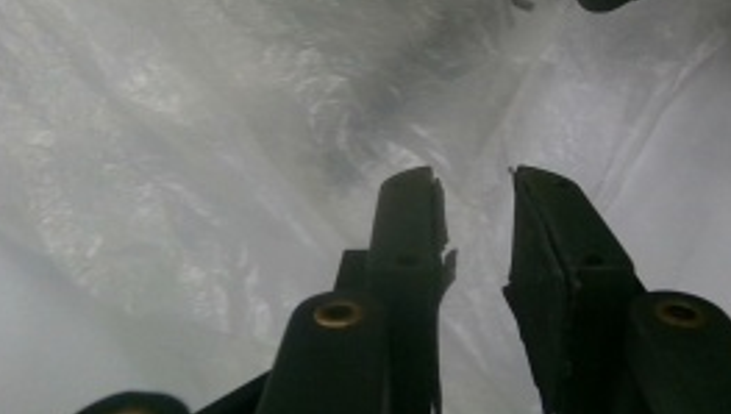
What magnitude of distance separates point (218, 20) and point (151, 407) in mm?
201

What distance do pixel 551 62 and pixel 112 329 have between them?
0.19m

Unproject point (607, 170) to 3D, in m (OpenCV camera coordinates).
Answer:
(0.097, -0.014, 0.234)

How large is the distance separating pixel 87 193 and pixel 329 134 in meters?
0.08

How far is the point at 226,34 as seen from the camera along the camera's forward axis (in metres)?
0.24

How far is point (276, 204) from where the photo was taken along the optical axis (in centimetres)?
21.4

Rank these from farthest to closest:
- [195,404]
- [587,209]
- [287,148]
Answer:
[287,148] → [195,404] → [587,209]

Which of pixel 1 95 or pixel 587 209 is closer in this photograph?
pixel 587 209

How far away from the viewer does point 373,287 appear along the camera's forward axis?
80 mm

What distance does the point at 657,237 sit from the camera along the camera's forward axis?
22.5 cm

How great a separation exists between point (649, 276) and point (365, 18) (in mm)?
150

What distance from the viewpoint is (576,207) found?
0.09 m

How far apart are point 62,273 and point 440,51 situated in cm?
15.8

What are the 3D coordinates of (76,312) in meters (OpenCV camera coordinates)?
(-0.088, 0.032, 0.195)

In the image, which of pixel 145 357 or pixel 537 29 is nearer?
pixel 145 357

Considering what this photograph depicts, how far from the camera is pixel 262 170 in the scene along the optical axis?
21.8cm

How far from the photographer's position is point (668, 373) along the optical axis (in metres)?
0.06

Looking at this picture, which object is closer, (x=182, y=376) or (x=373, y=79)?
(x=182, y=376)

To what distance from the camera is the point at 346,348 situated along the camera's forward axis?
0.07 meters

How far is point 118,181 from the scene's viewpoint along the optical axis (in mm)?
211

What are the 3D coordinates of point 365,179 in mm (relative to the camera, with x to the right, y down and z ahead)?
(0, -10, 223)

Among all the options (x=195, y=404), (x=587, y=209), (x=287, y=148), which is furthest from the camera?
(x=287, y=148)
